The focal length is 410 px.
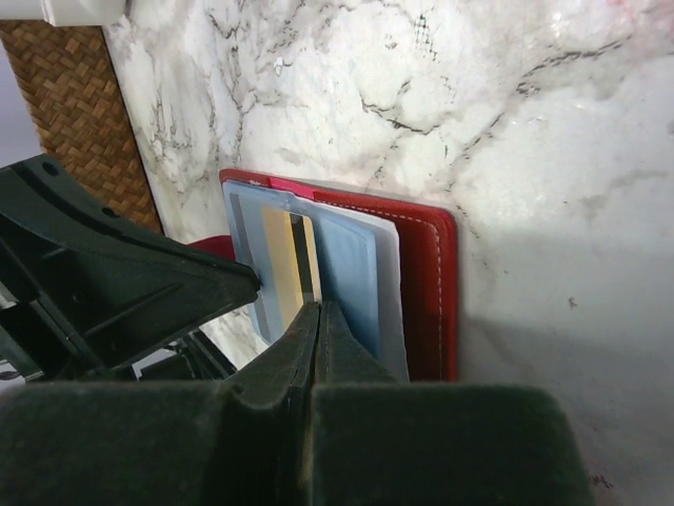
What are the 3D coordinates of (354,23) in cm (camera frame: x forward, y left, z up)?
(11.2, -0.4, 6.3)

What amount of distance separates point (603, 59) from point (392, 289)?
2.79 inches

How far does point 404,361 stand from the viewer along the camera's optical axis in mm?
127

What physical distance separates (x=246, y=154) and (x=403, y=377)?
128 millimetres

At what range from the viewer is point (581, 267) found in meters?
0.082

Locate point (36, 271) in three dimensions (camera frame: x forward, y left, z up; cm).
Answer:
(17.5, 13.0, -0.7)

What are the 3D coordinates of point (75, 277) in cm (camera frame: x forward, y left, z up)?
(18.8, 12.1, -1.0)

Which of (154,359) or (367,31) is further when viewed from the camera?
(154,359)

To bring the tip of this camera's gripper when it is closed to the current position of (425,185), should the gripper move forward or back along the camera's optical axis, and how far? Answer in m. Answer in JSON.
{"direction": "back", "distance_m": 0.040}

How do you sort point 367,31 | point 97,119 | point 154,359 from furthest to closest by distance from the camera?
point 154,359 > point 97,119 > point 367,31

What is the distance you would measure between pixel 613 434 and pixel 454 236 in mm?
55

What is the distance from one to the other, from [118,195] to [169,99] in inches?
6.90

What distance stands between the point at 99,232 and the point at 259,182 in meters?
0.081

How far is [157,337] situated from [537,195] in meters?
0.184

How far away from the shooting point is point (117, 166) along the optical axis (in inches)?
15.92

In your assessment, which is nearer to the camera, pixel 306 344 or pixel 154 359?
pixel 306 344

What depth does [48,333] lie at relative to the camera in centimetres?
18.8

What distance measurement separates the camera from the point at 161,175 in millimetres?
364

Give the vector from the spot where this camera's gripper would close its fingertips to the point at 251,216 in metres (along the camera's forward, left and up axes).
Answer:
(0.046, 0.036, 0.038)

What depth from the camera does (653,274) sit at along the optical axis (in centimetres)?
7.2

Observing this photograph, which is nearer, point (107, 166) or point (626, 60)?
point (626, 60)

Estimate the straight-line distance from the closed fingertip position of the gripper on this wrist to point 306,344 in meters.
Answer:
0.049

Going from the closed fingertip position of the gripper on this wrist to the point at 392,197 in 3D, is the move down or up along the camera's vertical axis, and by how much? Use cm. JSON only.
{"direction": "up", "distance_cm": 3.7}

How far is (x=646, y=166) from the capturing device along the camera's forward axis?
68mm

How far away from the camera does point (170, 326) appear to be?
0.205m

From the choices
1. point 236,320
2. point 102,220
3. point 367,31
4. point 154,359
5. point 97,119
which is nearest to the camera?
point 367,31

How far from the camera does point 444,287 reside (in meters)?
0.110
